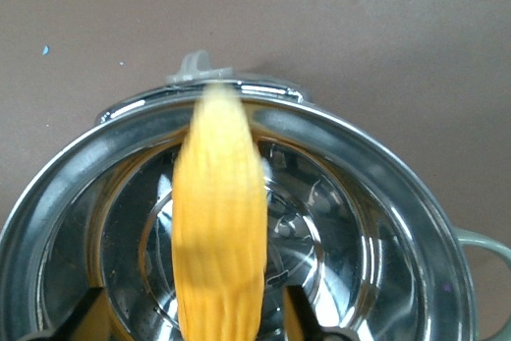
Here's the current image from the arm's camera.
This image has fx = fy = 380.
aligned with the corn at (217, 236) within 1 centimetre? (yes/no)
no
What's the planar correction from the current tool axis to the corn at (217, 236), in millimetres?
9 right / 22 up
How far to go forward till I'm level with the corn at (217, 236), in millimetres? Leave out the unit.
16
